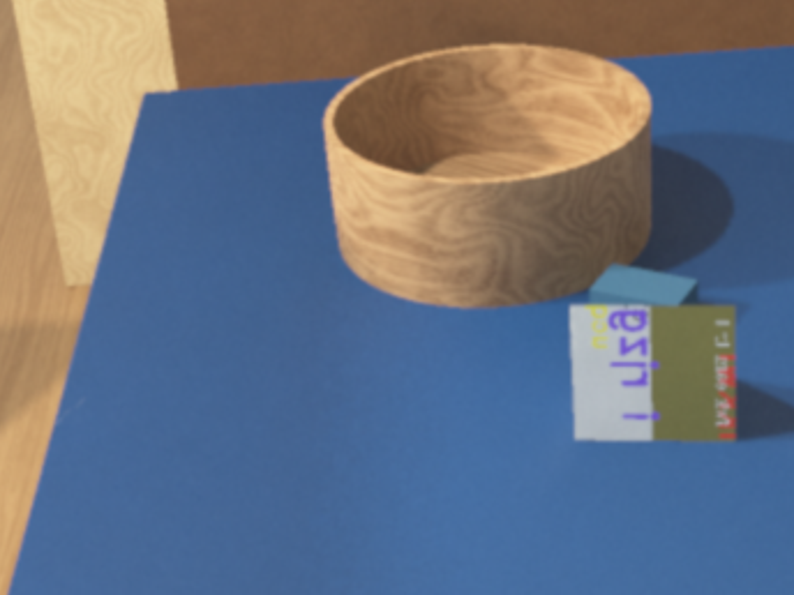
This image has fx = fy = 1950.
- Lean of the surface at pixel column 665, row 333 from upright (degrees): 0
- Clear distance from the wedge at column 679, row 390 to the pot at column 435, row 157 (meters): 0.059
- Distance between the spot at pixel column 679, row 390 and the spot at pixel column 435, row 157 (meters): 0.247
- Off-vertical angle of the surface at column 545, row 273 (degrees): 2
